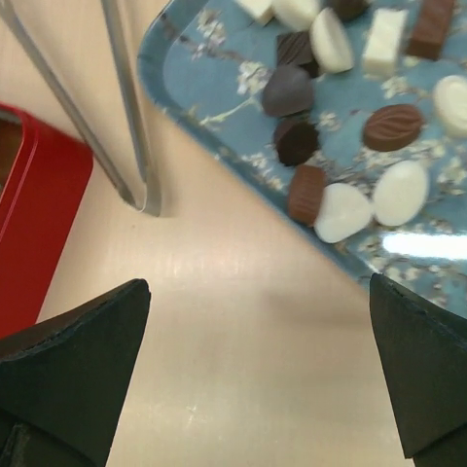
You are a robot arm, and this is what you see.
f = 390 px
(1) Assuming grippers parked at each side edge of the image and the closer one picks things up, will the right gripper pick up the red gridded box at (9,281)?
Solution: no
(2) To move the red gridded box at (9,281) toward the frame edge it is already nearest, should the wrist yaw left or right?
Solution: right
